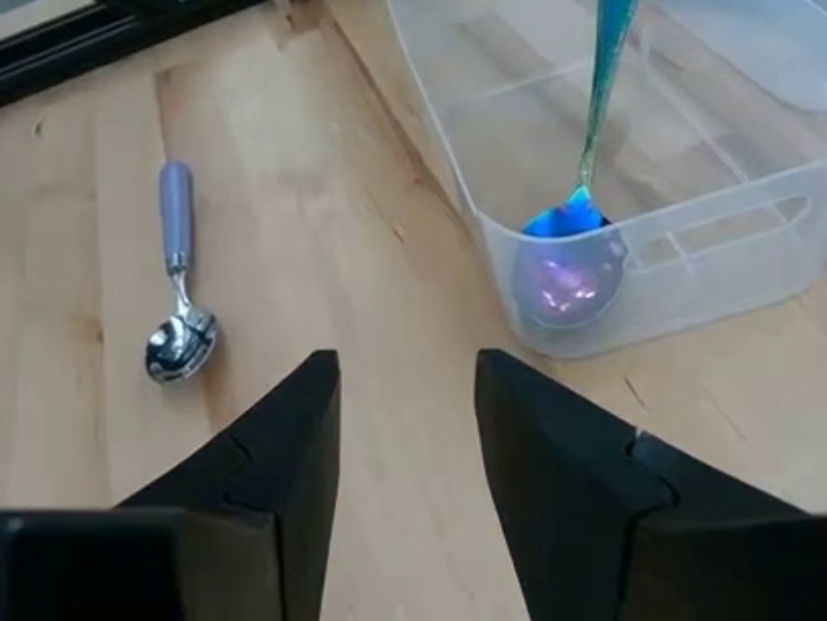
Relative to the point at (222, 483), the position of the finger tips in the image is higher.
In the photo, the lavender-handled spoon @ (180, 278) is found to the left of the gripper.
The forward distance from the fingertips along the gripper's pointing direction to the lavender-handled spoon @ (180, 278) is 20.8cm.
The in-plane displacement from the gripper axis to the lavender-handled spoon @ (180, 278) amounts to 9.8cm left and 6.7cm down.
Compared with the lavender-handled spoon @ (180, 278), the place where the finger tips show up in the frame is lower.
